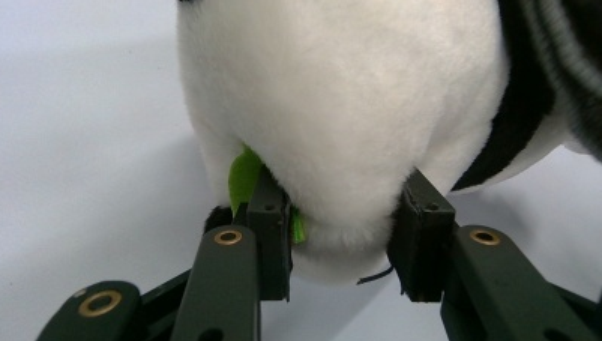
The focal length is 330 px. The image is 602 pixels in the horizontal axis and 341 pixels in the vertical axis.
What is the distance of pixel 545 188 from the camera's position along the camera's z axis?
29.2 centimetres

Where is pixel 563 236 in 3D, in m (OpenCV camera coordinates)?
(0.215, 0.054, 0.260)

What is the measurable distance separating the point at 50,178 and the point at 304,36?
0.122m

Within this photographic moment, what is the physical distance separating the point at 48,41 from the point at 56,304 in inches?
5.21

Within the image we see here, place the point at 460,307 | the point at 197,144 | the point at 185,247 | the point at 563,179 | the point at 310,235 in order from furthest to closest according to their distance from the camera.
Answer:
the point at 563,179 → the point at 197,144 → the point at 185,247 → the point at 310,235 → the point at 460,307

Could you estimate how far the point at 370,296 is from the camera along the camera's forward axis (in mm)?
161

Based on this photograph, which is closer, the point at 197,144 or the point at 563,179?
the point at 197,144

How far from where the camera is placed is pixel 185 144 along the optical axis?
167 mm

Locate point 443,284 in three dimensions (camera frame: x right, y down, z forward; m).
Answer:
(0.033, 0.026, 0.074)

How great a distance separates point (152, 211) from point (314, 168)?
0.315 feet

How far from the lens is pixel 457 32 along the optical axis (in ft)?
0.314

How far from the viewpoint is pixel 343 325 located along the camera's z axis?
0.484ft

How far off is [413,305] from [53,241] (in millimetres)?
163

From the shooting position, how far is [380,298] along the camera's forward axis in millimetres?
163

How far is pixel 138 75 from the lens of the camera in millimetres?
178

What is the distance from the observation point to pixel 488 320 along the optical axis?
5.1cm

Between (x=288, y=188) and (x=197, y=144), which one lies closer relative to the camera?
(x=288, y=188)
